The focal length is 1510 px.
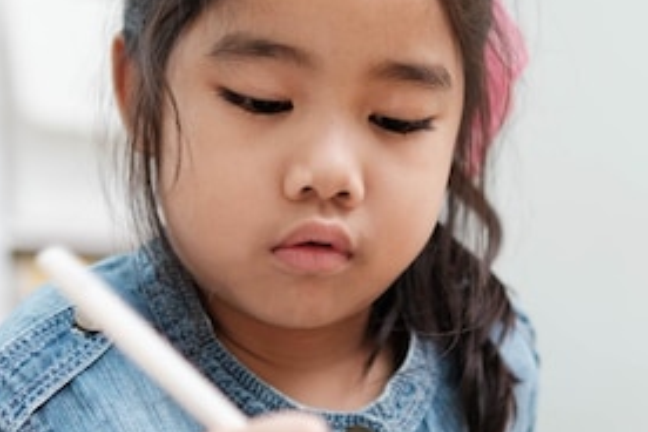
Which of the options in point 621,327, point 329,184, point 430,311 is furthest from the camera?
point 621,327

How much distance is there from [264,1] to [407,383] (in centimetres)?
22

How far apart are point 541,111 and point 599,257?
0.50ft

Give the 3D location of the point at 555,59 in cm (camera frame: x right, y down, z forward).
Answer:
(22, -15, 143)

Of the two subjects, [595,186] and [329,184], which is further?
[595,186]

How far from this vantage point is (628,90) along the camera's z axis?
1.36m

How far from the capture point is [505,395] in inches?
32.5

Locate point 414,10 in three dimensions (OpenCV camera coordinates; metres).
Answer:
(0.04, -0.09, 0.69)

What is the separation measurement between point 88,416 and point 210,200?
11cm

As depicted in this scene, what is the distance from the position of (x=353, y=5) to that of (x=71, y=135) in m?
1.16

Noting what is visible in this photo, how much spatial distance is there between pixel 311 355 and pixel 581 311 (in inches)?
28.0

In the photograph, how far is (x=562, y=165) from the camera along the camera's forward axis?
4.77ft

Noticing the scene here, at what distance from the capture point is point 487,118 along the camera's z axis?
2.72 feet

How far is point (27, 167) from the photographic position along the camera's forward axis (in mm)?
1753

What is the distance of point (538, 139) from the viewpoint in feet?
4.83

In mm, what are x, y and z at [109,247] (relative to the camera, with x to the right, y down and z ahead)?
(-256, 38, 1818)

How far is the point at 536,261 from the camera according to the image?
4.88ft

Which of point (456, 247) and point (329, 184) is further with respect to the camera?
point (456, 247)

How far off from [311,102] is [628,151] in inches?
30.1

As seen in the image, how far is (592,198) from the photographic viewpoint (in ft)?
4.65

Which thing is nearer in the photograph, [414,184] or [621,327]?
[414,184]

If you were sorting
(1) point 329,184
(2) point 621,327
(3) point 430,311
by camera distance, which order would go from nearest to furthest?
1. (1) point 329,184
2. (3) point 430,311
3. (2) point 621,327

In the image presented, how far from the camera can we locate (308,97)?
2.15ft
